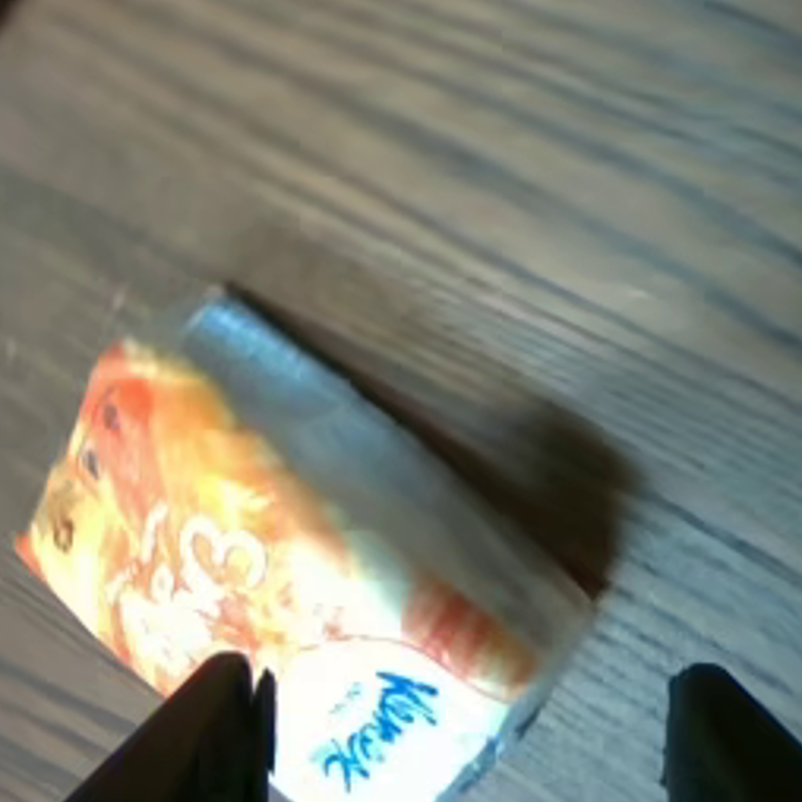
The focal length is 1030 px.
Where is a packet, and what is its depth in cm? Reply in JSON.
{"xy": [260, 532], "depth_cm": 14.1}
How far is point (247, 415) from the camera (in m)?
0.15
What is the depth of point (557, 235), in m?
0.14
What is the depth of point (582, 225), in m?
0.14
